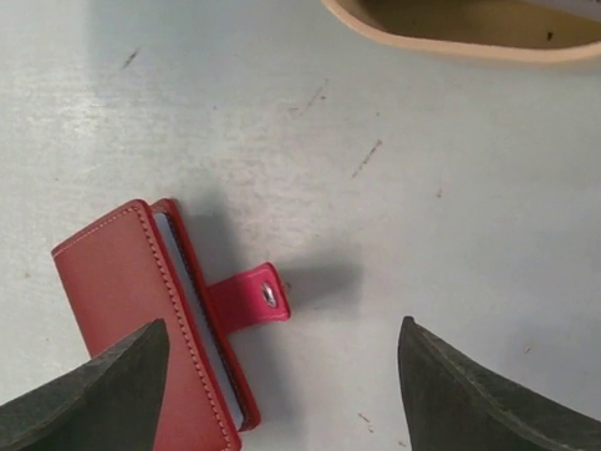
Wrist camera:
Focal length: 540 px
1. If air were blown at the card holder at pixel (126, 262) from the photo's middle outward, which way would the card holder at pixel (126, 262) be pushed, right or left?
A: left
B: right
A
2. Should the camera swing right or left to carry the tan dish at pixel (489, 28) away from the centre of the view?
A: right
B: left
B
